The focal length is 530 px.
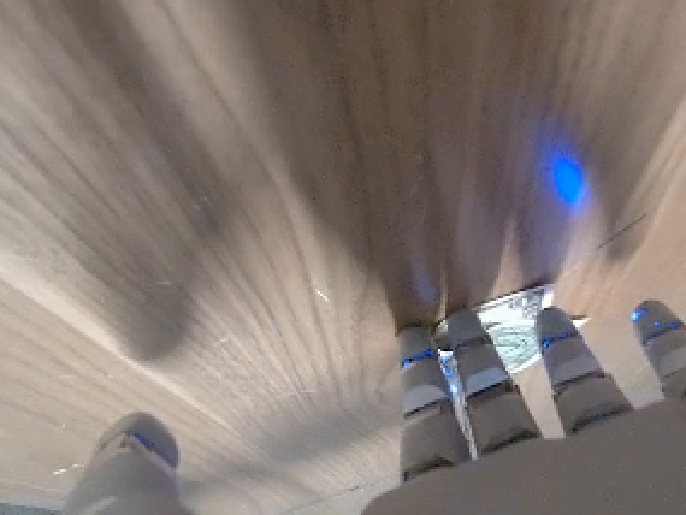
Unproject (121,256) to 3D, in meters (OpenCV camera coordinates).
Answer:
(-0.050, 0.000, 0.132)

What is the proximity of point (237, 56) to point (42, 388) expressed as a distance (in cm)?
13.1

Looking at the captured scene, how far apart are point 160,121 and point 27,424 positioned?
143 mm

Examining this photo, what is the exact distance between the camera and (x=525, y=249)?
17.8cm

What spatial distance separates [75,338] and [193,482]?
19.7cm

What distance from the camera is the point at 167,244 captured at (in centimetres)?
13.2

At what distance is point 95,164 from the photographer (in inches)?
4.26

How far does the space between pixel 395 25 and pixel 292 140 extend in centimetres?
3.0

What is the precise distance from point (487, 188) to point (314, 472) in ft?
1.003

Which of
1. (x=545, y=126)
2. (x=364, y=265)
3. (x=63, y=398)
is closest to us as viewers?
(x=545, y=126)

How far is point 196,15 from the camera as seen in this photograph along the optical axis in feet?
0.290

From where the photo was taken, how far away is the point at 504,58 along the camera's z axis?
107 mm

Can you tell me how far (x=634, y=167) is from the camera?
151 millimetres

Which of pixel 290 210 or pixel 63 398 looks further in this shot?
pixel 63 398

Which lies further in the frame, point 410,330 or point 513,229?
point 410,330

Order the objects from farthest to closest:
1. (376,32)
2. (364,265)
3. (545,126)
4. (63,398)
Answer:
1. (63,398)
2. (364,265)
3. (545,126)
4. (376,32)

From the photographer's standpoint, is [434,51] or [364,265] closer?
[434,51]

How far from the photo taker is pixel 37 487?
25.6cm

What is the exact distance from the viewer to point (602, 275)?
214 mm

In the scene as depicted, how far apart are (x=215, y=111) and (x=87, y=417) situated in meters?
0.146

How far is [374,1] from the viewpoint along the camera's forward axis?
0.301 ft

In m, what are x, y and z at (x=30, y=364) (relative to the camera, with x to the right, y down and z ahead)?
(-0.087, 0.029, 0.163)

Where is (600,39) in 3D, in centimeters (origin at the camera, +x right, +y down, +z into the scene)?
(5.4, -4.1, 10.8)
